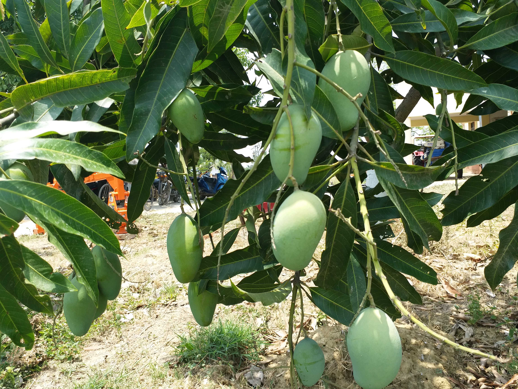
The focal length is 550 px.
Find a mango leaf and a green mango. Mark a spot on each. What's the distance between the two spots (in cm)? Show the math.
Mango leaf: pixel (161, 83), depth ≈ 85.0 cm
Green mango: pixel (302, 143), depth ≈ 76.0 cm
Gap in the image plane ≈ 23.3 cm
Depth gap = 85.0 − 76.0 = 9.0 cm
Total distance = √(gap in the image plane² + depth gap²) = √(23.3² + 9.0²) = 25.0 cm
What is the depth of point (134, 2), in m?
0.88
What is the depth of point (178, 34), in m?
0.86
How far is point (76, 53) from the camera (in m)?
0.90
